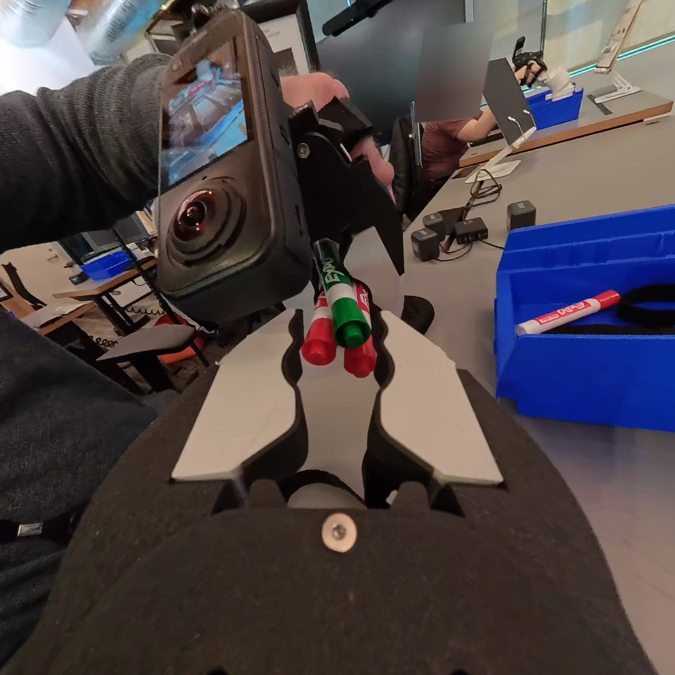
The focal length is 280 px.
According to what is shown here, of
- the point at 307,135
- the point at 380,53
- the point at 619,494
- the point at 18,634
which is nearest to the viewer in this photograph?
the point at 307,135

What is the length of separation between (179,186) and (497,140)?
2.065 metres

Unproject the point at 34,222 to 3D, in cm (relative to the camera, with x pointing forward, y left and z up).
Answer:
(29.6, 31.6, 12.0)

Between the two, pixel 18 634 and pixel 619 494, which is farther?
pixel 18 634

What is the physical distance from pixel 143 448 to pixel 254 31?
0.141m

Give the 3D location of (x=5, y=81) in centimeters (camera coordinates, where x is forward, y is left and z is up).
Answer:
(309.0, 361.9, 279.4)

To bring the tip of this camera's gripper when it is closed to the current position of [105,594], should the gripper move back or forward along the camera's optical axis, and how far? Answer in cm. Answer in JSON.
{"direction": "back", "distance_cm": 9.8}

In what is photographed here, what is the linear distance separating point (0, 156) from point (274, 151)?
353 mm

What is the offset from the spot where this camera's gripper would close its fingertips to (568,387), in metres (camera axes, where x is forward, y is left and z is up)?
(0.075, -0.176, -0.049)

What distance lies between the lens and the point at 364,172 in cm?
13.5

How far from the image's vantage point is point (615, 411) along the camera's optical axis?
0.218 m

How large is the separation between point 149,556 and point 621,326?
16.52 inches

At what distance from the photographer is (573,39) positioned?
3143mm

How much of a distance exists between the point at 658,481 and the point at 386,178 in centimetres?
27.3

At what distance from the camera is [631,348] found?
0.177m

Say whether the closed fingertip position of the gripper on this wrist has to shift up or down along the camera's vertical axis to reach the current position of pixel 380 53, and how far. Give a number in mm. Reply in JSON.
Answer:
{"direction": "up", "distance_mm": 2736}

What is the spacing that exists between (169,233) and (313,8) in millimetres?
5730

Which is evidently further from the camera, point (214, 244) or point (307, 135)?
point (307, 135)

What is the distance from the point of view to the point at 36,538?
0.233m

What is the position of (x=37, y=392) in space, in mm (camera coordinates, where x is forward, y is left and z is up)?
(291, 308, -56)

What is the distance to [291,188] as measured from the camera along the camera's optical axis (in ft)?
0.282

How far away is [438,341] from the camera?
38.0 centimetres

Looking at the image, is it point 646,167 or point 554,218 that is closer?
point 554,218

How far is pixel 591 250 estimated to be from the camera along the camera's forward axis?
31.9 cm

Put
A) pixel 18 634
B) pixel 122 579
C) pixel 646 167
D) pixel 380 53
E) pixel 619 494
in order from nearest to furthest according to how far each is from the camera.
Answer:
1. pixel 122 579
2. pixel 619 494
3. pixel 18 634
4. pixel 646 167
5. pixel 380 53

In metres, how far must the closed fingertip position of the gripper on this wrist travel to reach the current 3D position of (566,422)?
0.237

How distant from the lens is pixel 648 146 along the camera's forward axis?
2.865ft
